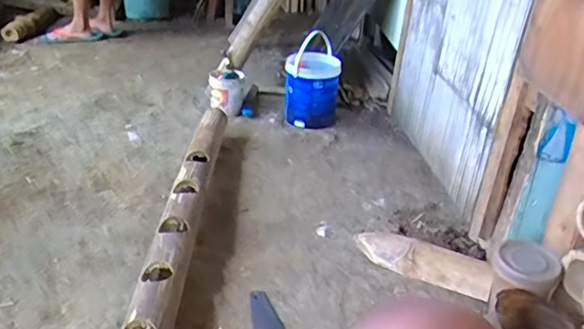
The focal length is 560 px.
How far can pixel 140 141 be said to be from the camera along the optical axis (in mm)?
1660

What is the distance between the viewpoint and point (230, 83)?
1826 millimetres

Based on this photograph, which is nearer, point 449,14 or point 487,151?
point 487,151

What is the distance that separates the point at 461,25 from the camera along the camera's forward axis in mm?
1393

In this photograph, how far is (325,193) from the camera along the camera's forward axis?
1411 mm

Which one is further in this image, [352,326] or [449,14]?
[449,14]

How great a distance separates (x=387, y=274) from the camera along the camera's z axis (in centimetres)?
111.5

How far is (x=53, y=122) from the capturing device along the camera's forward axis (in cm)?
173.9

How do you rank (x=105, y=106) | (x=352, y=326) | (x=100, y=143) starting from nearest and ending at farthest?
(x=352, y=326) → (x=100, y=143) → (x=105, y=106)

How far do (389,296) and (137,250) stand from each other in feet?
1.72

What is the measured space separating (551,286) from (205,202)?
71.7 cm

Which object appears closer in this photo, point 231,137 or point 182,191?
point 182,191

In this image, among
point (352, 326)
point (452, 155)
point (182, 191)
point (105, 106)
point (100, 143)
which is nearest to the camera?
point (352, 326)

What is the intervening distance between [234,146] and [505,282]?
2.987ft

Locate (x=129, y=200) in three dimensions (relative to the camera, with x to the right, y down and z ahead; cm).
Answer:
(-39.9, 8.9, 136.6)

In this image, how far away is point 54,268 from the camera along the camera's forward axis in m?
1.09

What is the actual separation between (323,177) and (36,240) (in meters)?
0.70

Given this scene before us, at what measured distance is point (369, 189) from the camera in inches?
58.74

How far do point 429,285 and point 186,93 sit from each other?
49.98 inches

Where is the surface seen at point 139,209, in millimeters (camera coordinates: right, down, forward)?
(-363, 107, 1322)

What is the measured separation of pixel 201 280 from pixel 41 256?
35.2 cm

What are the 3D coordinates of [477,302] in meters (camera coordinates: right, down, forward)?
(0.349, 0.259, 1.047)

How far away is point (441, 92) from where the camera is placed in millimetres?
1482
